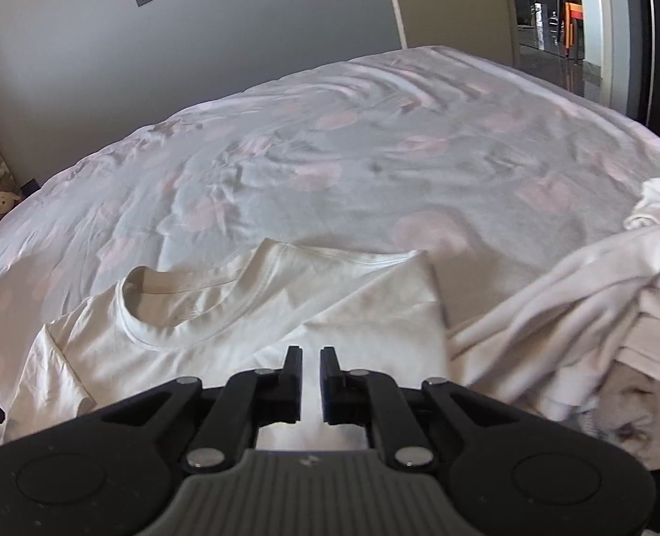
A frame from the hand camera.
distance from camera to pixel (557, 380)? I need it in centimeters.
~17.2cm
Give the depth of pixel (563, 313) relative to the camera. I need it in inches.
~6.6in
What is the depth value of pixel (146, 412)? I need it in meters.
~0.070m
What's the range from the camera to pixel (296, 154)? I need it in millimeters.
~511mm
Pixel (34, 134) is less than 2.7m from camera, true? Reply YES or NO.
YES
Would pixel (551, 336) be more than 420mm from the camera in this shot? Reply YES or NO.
NO
